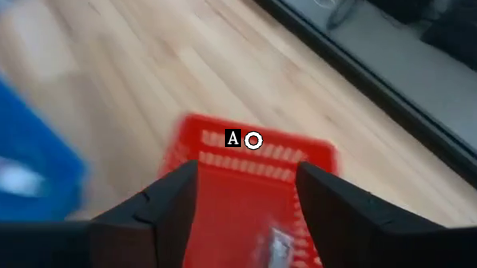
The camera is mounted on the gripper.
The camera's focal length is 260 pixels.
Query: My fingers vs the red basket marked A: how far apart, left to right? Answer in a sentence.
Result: That's 0.3 inches to the right.
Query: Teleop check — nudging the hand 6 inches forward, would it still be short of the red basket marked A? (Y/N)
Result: N
